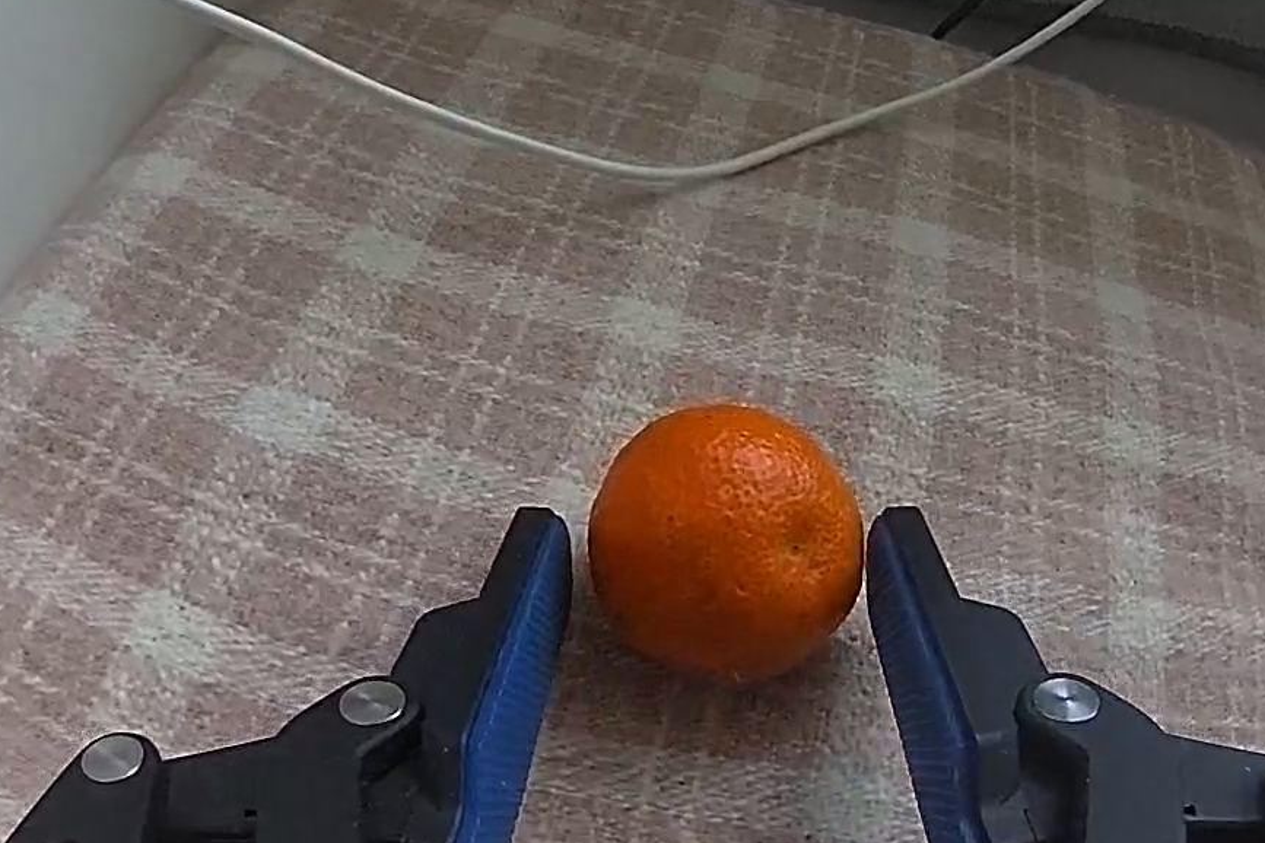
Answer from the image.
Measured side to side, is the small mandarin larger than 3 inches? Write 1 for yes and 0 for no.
0
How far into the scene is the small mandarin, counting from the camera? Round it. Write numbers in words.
Four inches
